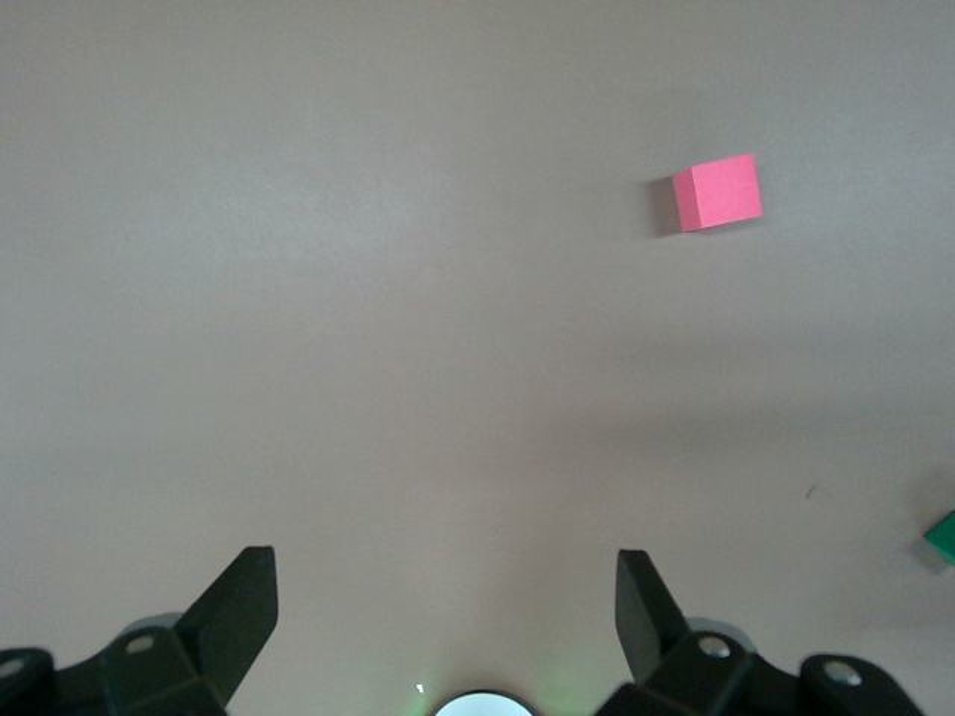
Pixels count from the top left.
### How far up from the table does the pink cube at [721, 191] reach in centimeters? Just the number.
6.0

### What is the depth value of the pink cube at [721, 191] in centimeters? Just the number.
54.8

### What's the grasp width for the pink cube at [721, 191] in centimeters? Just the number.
7.5

